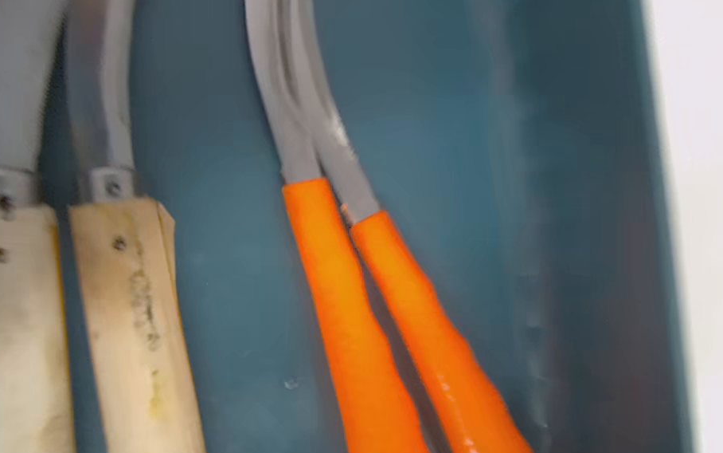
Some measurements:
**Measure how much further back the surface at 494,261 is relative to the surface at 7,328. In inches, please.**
by 3.5 inches

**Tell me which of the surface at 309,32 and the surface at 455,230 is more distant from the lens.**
I think the surface at 455,230.

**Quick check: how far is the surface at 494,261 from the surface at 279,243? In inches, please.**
Best guess: 3.7 inches.

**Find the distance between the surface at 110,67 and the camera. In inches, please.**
It's 6.2 inches away.

